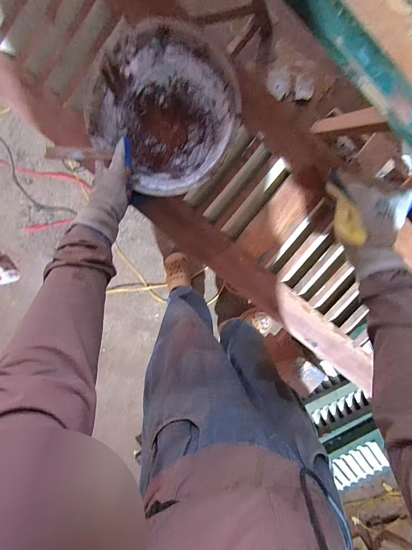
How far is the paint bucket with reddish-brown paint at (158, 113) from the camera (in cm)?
39.1
